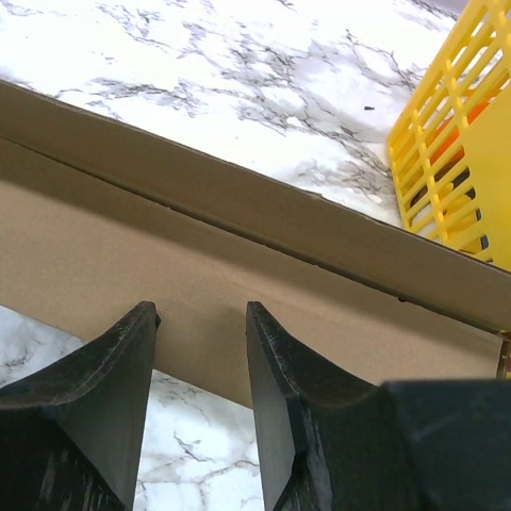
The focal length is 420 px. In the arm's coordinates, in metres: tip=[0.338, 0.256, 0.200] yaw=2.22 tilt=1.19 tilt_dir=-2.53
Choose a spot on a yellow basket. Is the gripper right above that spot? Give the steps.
Yellow basket: at (472, 137)
Spot straight below the gripper: (197, 316)
Offset right in the picture ≈ 0.176 m
Offset up in the picture ≈ 0.124 m
Picture right, in the arm's axes = (cos(yaw), sin(yaw)) = (cos(2.22), sin(2.22)) = (-0.605, 0.797)
Picture up, in the arm's axes = (-sin(yaw), cos(yaw)) = (-0.797, -0.605)
Move = offset right × picture right + offset up × picture up = 0.176 × (-0.605, 0.797) + 0.124 × (-0.797, -0.605) = (-0.205, 0.065) m
Target = tip + move = (0.338, 0.256) + (-0.205, 0.065) = (0.133, 0.321) m
Length of the move = √((-0.205)² + 0.065²) = 0.215 m
Lined up (within 0.02 m)? 0.215 ≥ 0.02, so no
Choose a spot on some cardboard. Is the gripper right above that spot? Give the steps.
Cardboard: at (309, 228)
Spot straight below the gripper: (197, 316)
Offset right in the picture ≈ 0.035 m
Offset up in the picture ≈ 0.023 m
Picture right, in the arm's axes = (cos(yaw), sin(yaw)) = (cos(2.22), sin(2.22)) = (-0.605, 0.797)
Picture up, in the arm's axes = (-sin(yaw), cos(yaw)) = (-0.797, -0.605)
Move = offset right × picture right + offset up × picture up = 0.035 × (-0.605, 0.797) + 0.023 × (-0.797, -0.605) = (-0.040, 0.014) m
Target = tip + move = (0.338, 0.256) + (-0.040, 0.014) = (0.298, 0.270) m
Length of the move = √((-0.040)² + 0.014²) = 0.042 m
Lined up (within 0.02 m)? 0.042 ≥ 0.02, so no
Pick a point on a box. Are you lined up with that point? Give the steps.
Box: at (67, 215)
Spot straight below the gripper: (197, 316)
Offset right in the picture ≈ -0.050 m
Offset up in the picture ≈ 0.038 m
Picture right, in the arm's axes = (cos(yaw), sin(yaw)) = (cos(2.22), sin(2.22)) = (-0.605, 0.797)
Picture up, in the arm's axes = (-sin(yaw), cos(yaw)) = (-0.797, -0.605)
Move = offset right × picture right + offset up × picture up = -0.050 × (-0.605, 0.797) + 0.038 × (-0.797, -0.605) = (0.000, -0.063) m
Target = tip + move = (0.338, 0.256) + (0.000, -0.063) = (0.338, 0.193) m
Length of the move = √(0.000² + (-0.063)²) = 0.063 m
Lined up (within 0.02 m)? 0.063 ≥ 0.02, so no
